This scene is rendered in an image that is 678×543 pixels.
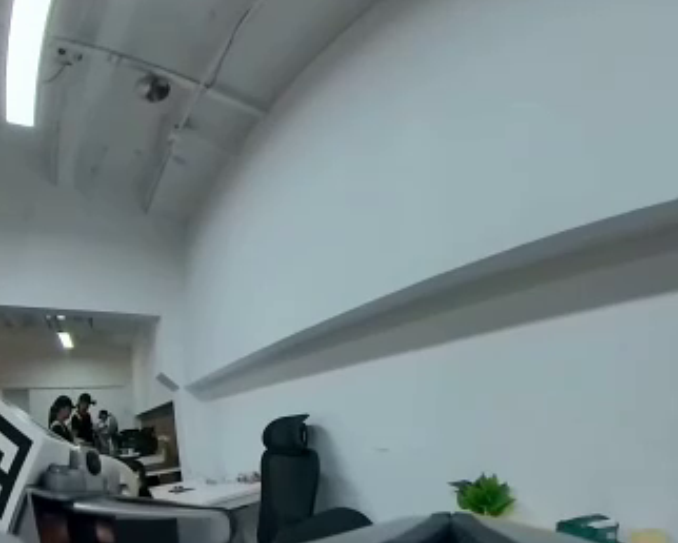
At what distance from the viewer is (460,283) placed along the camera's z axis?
91.2 cm

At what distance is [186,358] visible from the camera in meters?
2.81

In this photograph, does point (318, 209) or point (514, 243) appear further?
point (318, 209)

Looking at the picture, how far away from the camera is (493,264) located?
30.78 inches

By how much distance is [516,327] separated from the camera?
77.8 centimetres

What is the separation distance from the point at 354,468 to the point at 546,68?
1.56 metres

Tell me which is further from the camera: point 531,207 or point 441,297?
point 441,297

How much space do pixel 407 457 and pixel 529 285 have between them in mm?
723

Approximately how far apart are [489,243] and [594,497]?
28.54 inches

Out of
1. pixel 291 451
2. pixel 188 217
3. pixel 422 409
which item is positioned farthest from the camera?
pixel 188 217

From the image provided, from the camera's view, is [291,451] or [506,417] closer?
[506,417]

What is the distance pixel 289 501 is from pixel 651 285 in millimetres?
1487

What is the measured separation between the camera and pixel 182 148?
2643mm

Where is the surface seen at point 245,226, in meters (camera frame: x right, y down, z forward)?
(-0.577, -0.284, 2.098)

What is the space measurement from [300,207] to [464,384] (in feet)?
3.59

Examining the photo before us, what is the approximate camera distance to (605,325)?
1.932 ft

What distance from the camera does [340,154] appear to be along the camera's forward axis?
1.41m

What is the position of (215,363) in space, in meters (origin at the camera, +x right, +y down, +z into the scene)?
(-0.844, 0.569, 2.140)

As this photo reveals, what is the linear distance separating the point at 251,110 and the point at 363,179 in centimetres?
147.9

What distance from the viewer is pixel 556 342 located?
0.68 metres

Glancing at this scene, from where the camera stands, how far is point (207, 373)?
2269mm

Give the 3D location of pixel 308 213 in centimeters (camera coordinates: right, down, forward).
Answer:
(-13.7, -25.4, 149.3)

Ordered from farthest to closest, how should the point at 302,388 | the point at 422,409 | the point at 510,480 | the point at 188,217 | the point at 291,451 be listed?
the point at 188,217
the point at 302,388
the point at 291,451
the point at 422,409
the point at 510,480
